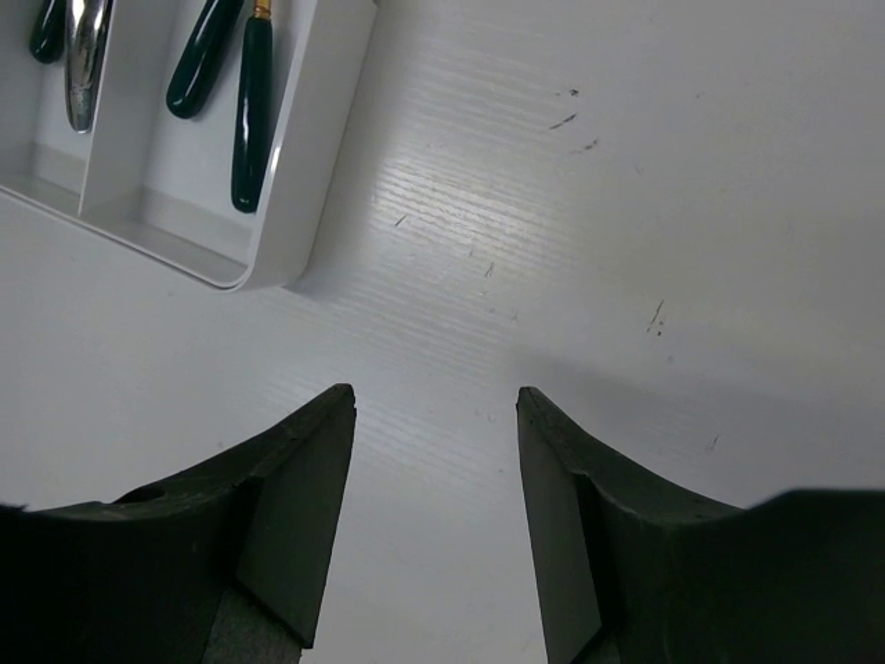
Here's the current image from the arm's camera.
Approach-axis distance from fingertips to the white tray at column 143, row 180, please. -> Still 157 mm.
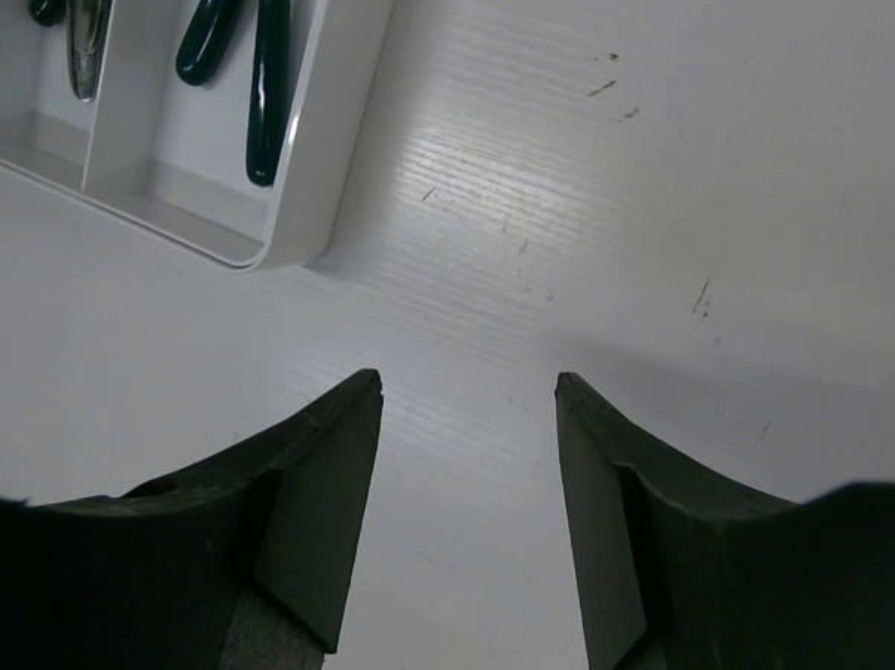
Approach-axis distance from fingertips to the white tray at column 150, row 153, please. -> Still 156 mm.
